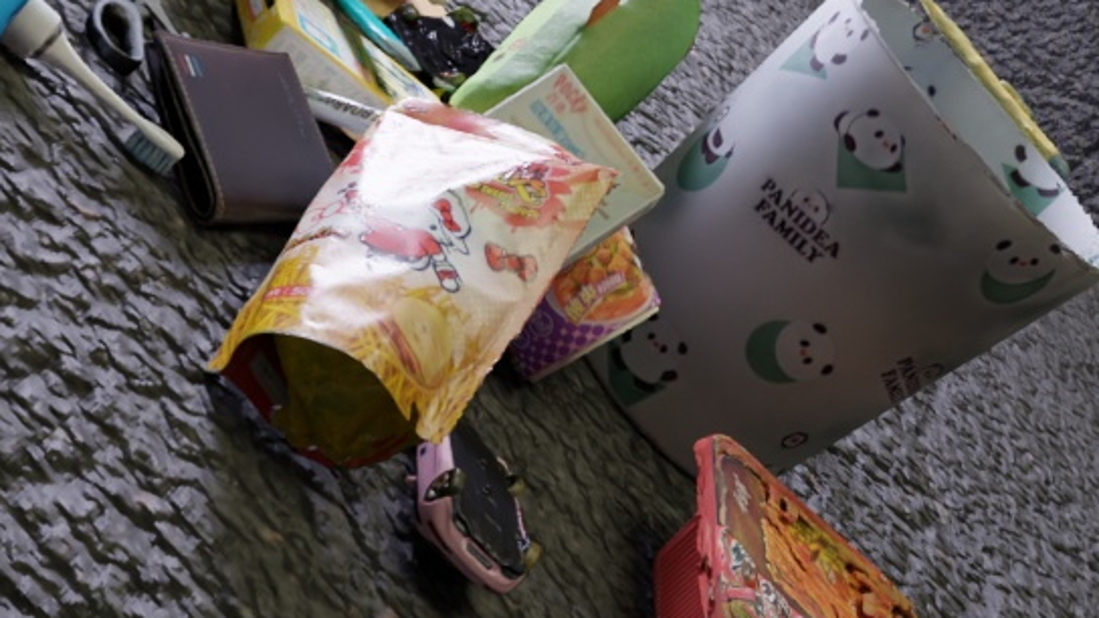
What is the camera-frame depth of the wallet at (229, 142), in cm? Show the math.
Edges: (241, 47), (241, 228)
Real span across the line of sight ~ 8.8 cm
Span in the image = 228 - 47 = 181 px
Focal length ~ 1850 px
Distance = focal length * real span / span in the image = 1850 * 8.8 / 181 = 89.9 cm
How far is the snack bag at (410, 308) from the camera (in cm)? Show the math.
Edges: (508, 123), (293, 451)
Real span across the line of sight ~ 17.4 cm
Span in the image = sqrt((508 - 293)**2 + (451 - 123)**2) = 392 px
Distance = focal length * real span / span in the image = 1850 * 17.4 / 392 = 82.1 cm
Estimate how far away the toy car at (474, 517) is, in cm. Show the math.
Edges: (418, 446), (529, 570)
Real span across the line of sight ~ 7.4 cm
Span in the image = sqrt((529 - 418)**2 + (570 - 446)**2) = 166 px
Distance = focal length * real span / span in the image = 1850 * 7.4 / 166 = 82.5 cm
